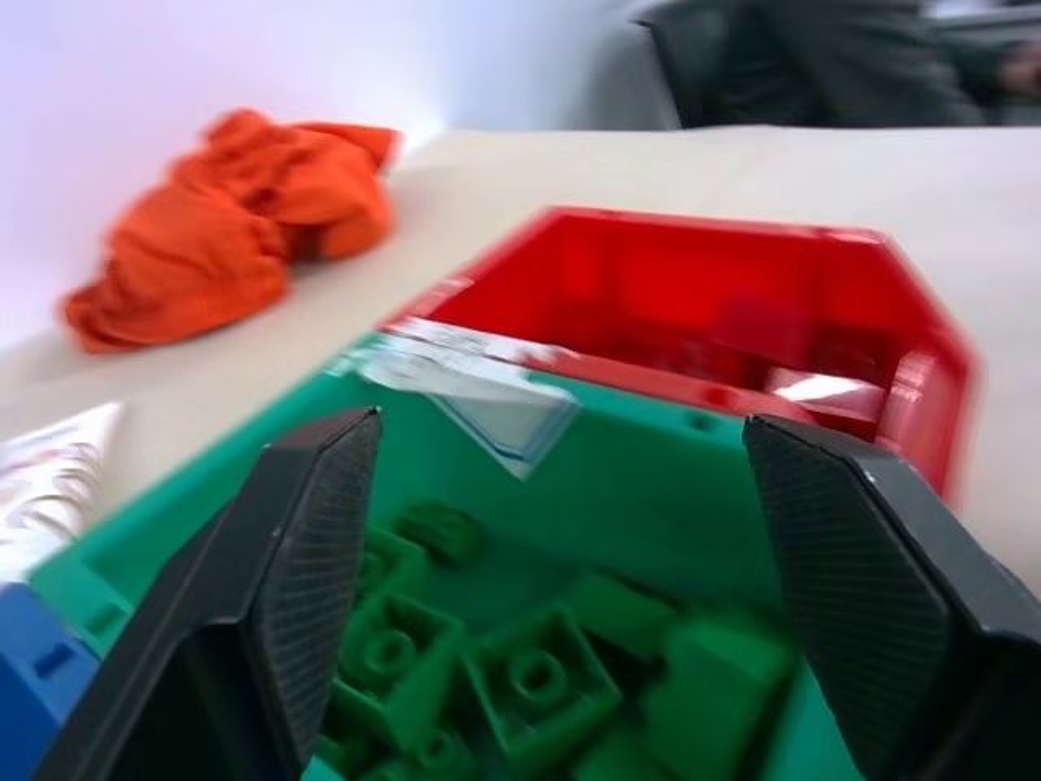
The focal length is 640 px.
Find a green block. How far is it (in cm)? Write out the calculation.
Position in the image: (544, 687)
Edges: (507, 626), (574, 747)
Apparent size = √((574 − 507)² + (747 − 626)²) = 138 px
True size ≈ 3.5 cm
Depth = focal length × true size ÷ apparent size = 640 × 3.5 ÷ 138 = 16.2 cm
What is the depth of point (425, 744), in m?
0.168
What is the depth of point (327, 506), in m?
0.076
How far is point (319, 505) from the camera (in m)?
0.072
